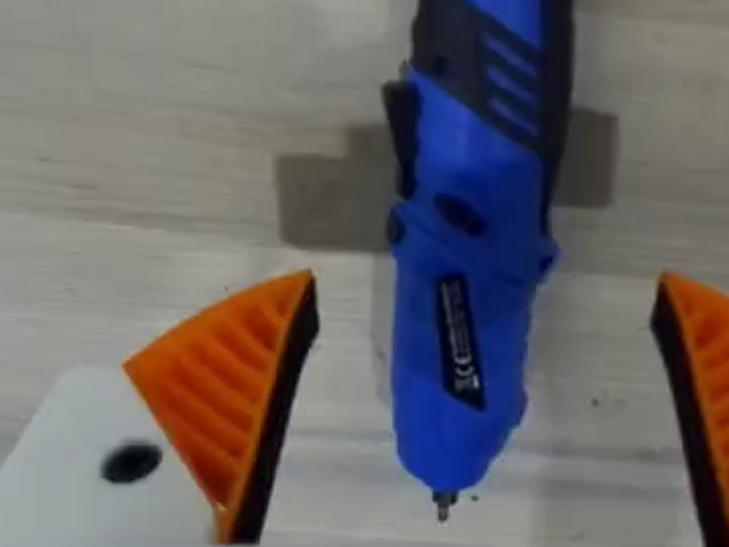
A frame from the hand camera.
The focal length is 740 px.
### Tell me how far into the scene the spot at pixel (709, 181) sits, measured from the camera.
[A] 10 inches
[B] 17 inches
[A]

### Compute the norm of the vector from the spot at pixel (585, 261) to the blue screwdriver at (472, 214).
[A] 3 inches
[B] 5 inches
[A]

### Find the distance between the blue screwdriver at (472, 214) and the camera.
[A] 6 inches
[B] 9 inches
[B]

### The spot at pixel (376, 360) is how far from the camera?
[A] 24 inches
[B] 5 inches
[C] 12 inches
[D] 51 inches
[C]

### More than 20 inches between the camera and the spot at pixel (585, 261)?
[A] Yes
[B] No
[B]

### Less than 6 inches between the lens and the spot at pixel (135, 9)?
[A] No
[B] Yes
[A]

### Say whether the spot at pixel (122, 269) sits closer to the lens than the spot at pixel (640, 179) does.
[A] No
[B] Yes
[A]

